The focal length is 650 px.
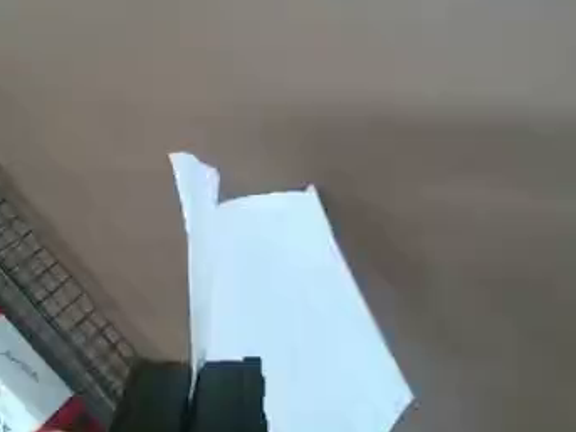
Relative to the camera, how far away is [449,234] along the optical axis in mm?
357

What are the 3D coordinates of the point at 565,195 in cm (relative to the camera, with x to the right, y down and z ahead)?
(13.9, -1.0, 33.7)

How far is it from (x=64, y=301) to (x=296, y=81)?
0.22 meters

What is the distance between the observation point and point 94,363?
43.6 centimetres

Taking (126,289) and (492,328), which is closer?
(492,328)

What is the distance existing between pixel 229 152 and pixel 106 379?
0.18m

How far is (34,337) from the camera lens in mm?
441

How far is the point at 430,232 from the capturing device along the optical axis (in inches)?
14.13

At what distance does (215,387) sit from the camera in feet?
0.44

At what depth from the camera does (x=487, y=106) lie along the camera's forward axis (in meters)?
0.33

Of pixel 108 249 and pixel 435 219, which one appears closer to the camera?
pixel 435 219

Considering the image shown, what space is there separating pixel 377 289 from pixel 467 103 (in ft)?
0.38

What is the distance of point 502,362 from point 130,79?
0.868 feet

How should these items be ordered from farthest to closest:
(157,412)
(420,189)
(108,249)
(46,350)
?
(46,350), (108,249), (420,189), (157,412)

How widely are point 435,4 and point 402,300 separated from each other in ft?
0.53

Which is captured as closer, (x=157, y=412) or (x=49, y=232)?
(x=157, y=412)

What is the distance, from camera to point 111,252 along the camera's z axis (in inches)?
16.14

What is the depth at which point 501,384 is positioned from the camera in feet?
1.24

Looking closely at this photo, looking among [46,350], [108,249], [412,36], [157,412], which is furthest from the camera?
[46,350]

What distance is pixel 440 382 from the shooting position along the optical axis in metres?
0.39

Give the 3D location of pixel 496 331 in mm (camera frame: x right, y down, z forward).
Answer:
(114, 63, 368)

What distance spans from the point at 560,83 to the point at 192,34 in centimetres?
19.1

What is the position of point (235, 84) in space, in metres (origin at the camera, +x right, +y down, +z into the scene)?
(-0.029, -0.073, 0.357)
